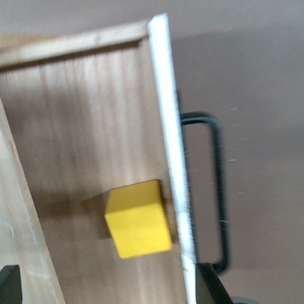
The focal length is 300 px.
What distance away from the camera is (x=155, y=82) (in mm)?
196

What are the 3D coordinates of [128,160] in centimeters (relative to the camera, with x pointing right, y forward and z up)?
(-2.2, 27.7, -0.8)

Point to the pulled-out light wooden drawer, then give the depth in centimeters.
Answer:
(103, 168), 28.1 centimeters

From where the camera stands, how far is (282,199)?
43.5 centimetres

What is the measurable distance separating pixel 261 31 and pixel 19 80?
279mm

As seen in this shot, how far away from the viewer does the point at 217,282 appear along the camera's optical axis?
12.8 cm

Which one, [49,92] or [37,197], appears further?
[37,197]

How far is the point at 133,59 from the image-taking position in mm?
251

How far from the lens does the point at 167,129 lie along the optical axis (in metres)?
0.196

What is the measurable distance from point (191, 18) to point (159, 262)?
283mm

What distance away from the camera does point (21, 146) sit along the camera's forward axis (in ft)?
0.909

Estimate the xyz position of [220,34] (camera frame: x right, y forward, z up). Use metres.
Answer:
(0.081, 0.364, 0.140)

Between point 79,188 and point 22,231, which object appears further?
point 79,188

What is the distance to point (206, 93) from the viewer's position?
0.389 m

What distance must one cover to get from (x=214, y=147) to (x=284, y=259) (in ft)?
1.059

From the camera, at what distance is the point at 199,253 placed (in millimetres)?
467

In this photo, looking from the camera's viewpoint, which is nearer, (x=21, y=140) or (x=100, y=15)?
(x=21, y=140)

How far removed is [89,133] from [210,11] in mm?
211
